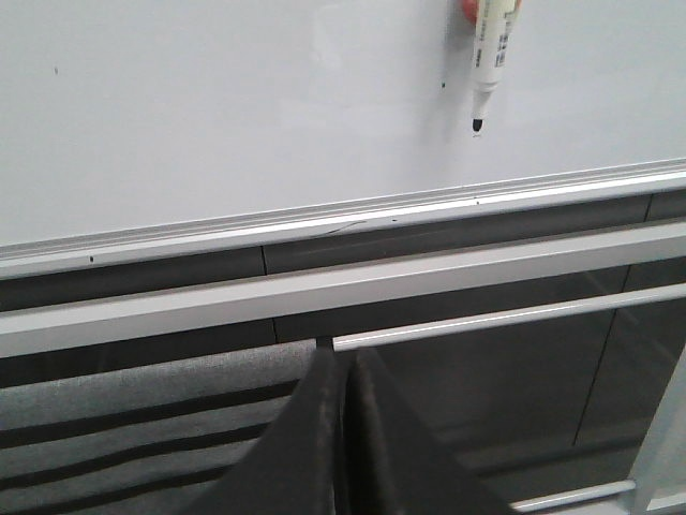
How far is the surface at x=259, y=227 from me, looking through this camera?
(A) 3.1 inches (B) 7.1 inches (C) 10.6 inches (D) 4.7 inches
Answer:
C
How far is the surface at x=582, y=107 from me, looking through this camera?
(A) 11.1 inches (B) 23.4 inches
Answer:
A
How far is the surface at x=253, y=223 from me, looking through this camera?
(A) 5.1 inches (B) 2.5 inches (C) 10.6 inches
Answer:
C
How far is the surface at x=35, y=470 from me, looking through this camera?
(A) 6.7 inches (B) 13.2 inches
Answer:
B
How far is the surface at x=257, y=137 from me, looking through this camera?
(A) 6.6 inches (B) 10.0 inches (C) 4.3 inches
Answer:
B
How far is the surface at x=214, y=412 from me, looking through this camera?
(A) 4.6 inches (B) 7.8 inches (C) 13.3 inches
Answer:
C
